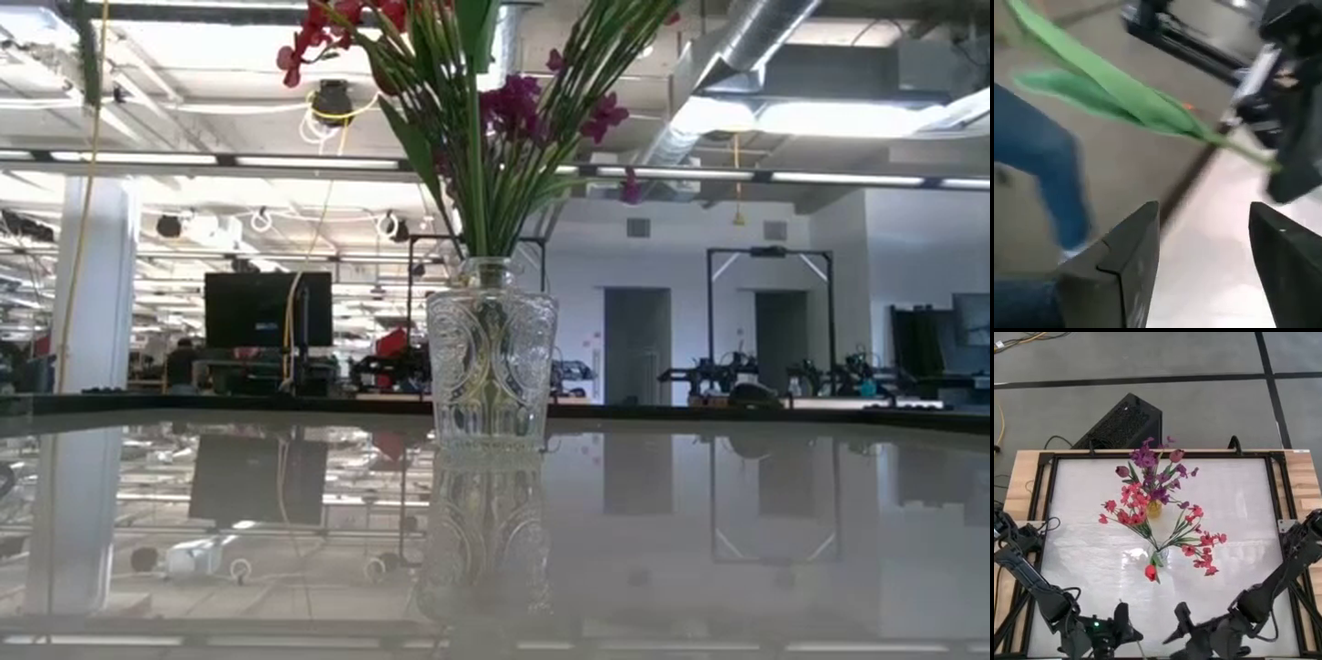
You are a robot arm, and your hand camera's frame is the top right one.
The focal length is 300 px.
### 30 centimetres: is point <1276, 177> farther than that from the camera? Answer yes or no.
No.

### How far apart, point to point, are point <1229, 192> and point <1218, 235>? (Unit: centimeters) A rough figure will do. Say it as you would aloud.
Six centimetres.

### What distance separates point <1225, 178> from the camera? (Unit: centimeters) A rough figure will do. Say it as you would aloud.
Thirty-six centimetres.

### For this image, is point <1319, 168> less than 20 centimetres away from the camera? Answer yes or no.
Yes.

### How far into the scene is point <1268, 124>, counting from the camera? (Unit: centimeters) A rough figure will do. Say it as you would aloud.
Twenty-four centimetres.

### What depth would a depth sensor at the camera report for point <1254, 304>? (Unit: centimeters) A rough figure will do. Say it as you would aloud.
Twenty-six centimetres.

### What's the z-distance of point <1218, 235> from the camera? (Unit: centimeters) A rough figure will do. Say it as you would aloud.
Thirty-one centimetres.

